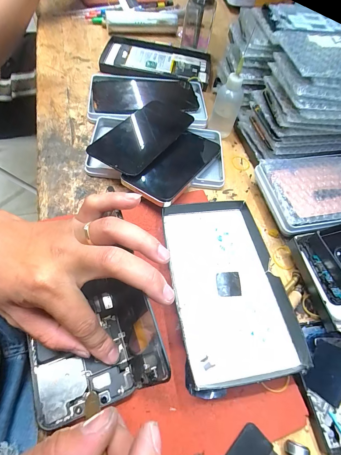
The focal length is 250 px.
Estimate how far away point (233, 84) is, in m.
0.32
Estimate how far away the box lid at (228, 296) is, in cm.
25.7
